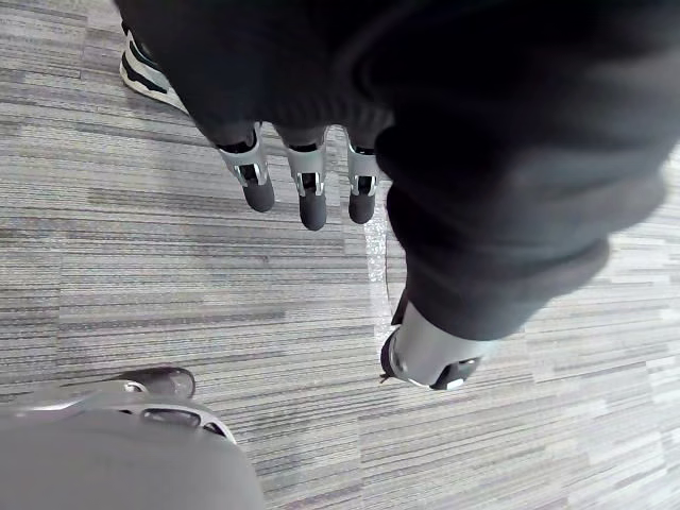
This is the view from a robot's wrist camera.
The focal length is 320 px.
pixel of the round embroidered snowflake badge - can't see any round embroidered snowflake badge
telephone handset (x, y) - no telephone handset in view
lens-to-striped grey floor at (160,267) distance - 47.6 cm
